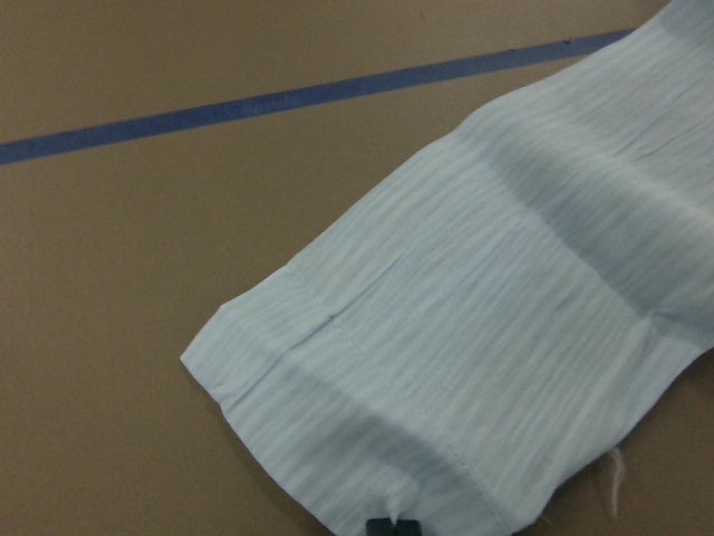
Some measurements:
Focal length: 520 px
Relative to the camera, pixel [70, 65] sits at a depth of 21.8 cm.
As far as I can tell, pixel [301, 87] is 22.0 cm from the camera.
The cuff at [335, 381] appears at a camera distance of 16.9 cm.
From the cuff at [335, 381] to pixel [314, 501] it is 3.7 cm.
